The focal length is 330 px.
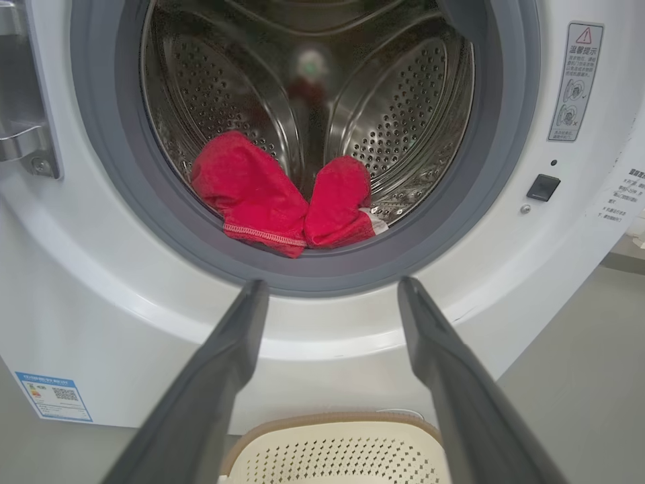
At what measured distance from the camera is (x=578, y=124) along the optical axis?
0.26 meters

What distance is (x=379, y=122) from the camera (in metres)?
0.59

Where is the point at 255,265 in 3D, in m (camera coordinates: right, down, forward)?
(-0.068, 0.026, 0.336)

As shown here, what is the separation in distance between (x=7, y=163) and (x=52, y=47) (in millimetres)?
95

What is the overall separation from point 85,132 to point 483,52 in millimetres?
308

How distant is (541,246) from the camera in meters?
0.31

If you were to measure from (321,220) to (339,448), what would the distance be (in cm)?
33.3

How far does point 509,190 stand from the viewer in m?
0.29

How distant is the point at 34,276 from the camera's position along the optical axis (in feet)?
0.99

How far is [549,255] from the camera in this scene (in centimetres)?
30.9

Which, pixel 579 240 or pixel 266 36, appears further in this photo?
pixel 266 36

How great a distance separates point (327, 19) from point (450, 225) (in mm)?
392

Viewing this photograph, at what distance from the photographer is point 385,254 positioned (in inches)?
13.55

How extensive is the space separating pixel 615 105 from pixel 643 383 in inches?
39.05

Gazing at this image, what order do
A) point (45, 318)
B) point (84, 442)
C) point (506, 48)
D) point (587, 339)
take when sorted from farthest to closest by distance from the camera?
point (587, 339) > point (84, 442) > point (45, 318) > point (506, 48)

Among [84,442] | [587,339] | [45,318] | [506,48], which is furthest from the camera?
[587,339]

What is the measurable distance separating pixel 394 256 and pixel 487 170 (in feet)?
0.38

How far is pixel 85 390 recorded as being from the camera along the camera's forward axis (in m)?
0.41

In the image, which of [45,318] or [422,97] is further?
[422,97]

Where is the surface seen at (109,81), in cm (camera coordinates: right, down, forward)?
(-15.0, -11.3, 23.6)

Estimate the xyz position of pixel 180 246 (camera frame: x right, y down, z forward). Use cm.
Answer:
(-13.4, 0.5, 31.3)

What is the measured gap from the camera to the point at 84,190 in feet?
0.92

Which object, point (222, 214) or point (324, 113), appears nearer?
point (222, 214)
